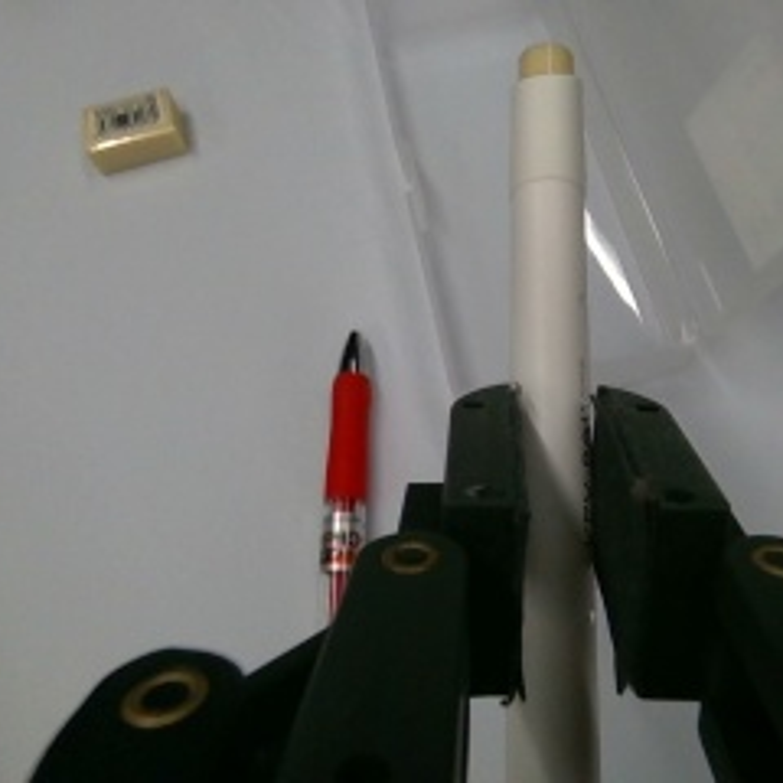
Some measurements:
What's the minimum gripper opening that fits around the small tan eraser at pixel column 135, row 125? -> Something like 0.034 meters.
